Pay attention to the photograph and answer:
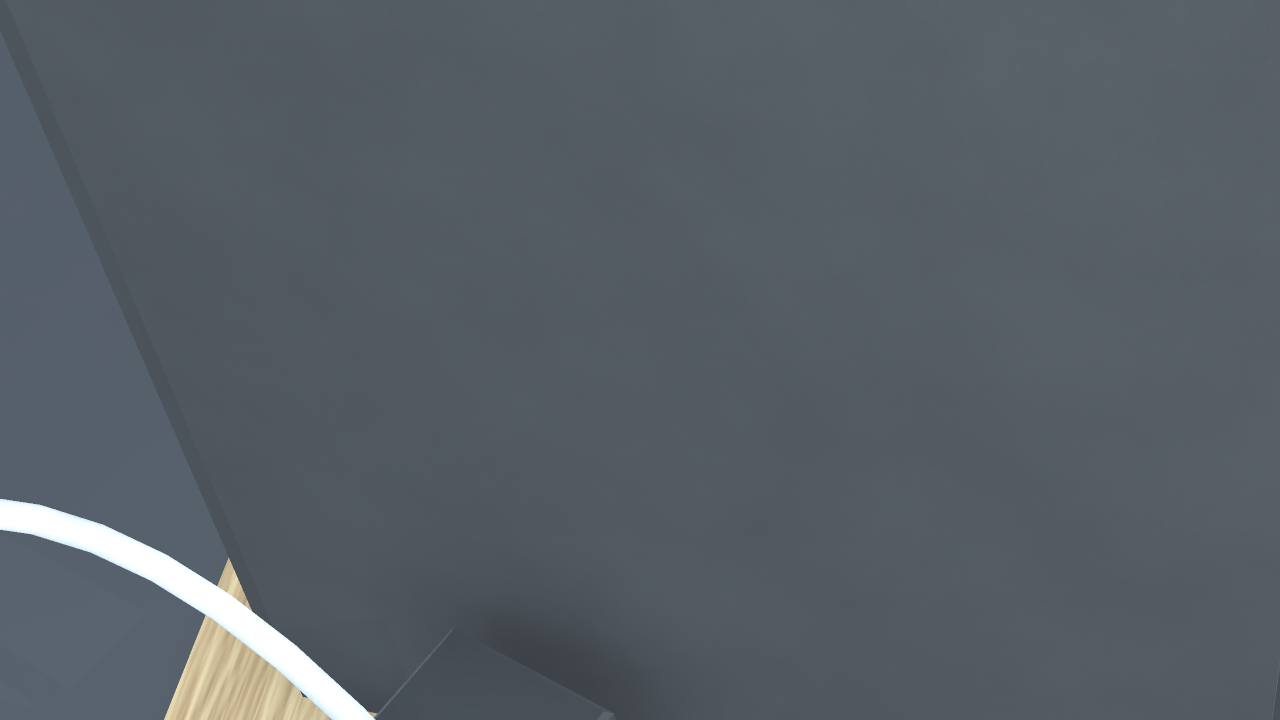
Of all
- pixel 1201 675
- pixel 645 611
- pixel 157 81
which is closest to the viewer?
pixel 157 81

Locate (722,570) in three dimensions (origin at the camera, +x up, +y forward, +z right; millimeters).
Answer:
(-58, 602, 23)

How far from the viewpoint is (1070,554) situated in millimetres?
547

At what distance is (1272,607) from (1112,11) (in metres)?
0.184

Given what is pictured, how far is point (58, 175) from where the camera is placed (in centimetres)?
95.1

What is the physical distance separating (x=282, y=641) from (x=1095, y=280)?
0.880ft

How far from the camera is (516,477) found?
0.602m

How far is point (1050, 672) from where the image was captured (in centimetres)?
58.7

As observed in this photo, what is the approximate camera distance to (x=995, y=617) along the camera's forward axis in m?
0.577

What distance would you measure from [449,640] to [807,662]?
0.109m

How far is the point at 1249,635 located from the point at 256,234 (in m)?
0.273

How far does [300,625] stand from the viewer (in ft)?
2.310

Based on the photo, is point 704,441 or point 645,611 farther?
point 645,611

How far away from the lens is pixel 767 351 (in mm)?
528

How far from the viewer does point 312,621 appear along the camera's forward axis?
2.295 ft

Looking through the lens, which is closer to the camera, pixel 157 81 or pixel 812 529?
pixel 157 81

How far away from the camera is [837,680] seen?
2.046ft

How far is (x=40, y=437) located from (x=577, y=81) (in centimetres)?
43.1

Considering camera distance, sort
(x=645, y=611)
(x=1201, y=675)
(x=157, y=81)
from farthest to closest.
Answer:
1. (x=645, y=611)
2. (x=1201, y=675)
3. (x=157, y=81)

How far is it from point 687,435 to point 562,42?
12.8cm

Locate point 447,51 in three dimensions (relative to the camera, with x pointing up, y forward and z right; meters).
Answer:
(0.069, 0.489, -0.043)

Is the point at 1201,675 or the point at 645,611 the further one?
the point at 645,611

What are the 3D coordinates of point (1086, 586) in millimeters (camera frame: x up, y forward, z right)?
(-58, 554, 114)
